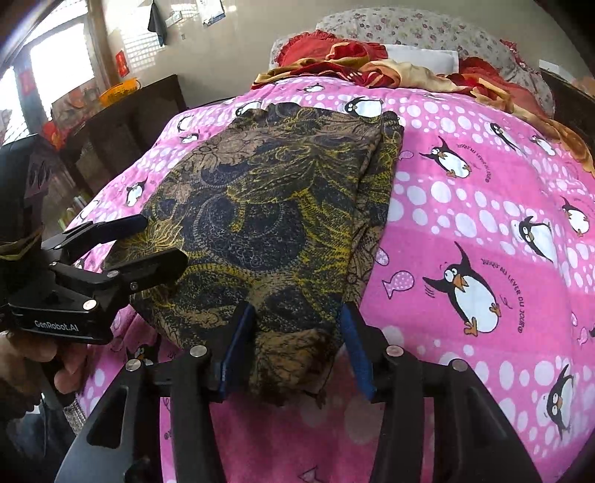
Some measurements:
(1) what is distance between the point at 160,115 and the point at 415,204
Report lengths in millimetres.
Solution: 1829 mm
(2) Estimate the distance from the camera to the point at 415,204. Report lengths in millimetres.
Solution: 151 mm
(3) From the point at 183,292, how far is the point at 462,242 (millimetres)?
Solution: 180 mm
